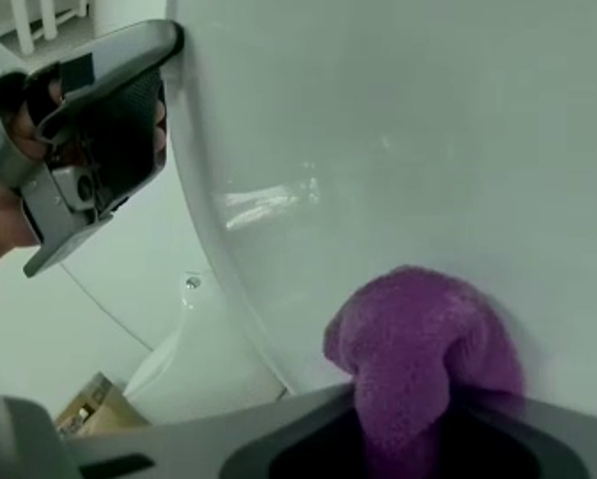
How far from the camera would you say pixel column 542, row 291 is, in inches?
Its depth is about 2.4 inches.
Tell me if pixel column 573, row 94 is beyond 0.8 inches from the camera. (yes/no)
Yes.
For this image, determine the depth of pixel column 176, row 392. In inches, please.
That's 37.3 inches.
